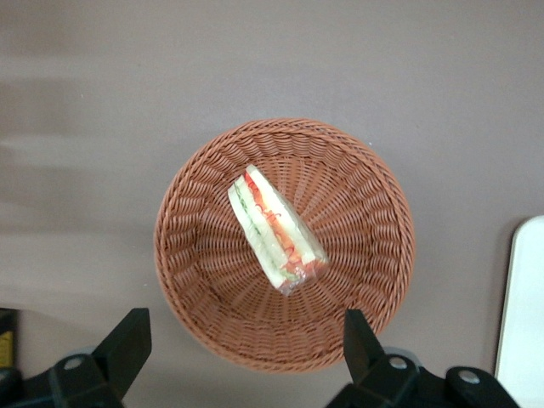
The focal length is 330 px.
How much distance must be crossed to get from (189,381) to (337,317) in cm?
22.2

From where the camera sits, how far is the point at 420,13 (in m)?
0.393

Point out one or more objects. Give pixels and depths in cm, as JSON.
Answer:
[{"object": "sandwich", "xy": [274, 228], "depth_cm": 31.7}, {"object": "basket", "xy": [357, 195], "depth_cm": 40.5}]

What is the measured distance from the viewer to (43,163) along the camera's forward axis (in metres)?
0.421

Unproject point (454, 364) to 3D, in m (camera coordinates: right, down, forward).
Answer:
(0.239, 0.207, 0.435)

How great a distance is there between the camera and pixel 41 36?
40.5 centimetres

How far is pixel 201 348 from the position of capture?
44.1cm

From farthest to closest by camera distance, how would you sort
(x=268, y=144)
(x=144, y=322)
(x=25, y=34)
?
1. (x=25, y=34)
2. (x=268, y=144)
3. (x=144, y=322)

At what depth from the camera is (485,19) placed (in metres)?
0.392

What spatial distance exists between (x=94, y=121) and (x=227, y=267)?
0.818 ft

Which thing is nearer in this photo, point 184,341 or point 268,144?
point 268,144

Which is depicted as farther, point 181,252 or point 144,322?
point 181,252

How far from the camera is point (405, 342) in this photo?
43.4cm

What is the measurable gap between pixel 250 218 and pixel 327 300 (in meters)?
0.160

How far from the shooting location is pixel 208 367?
17.45 inches

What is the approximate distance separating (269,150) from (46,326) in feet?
1.254

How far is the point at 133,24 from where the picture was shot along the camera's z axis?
40.1 centimetres

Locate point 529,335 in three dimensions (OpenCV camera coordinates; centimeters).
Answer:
(33.2, 16.5, 42.7)
